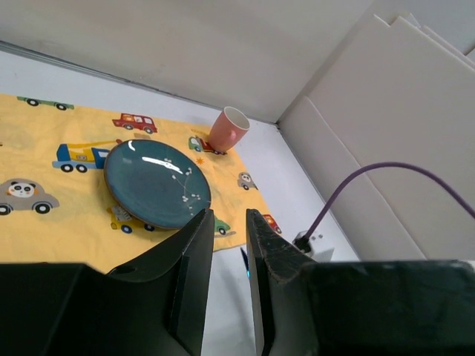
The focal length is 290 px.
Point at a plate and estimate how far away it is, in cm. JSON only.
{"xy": [152, 179], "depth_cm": 56.6}
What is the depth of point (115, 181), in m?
0.499
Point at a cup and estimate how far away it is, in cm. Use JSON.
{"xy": [231, 125], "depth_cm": 70.3}
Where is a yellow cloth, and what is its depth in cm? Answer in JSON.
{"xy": [67, 228], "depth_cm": 42.1}
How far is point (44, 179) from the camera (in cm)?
44.7
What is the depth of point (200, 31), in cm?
73.7
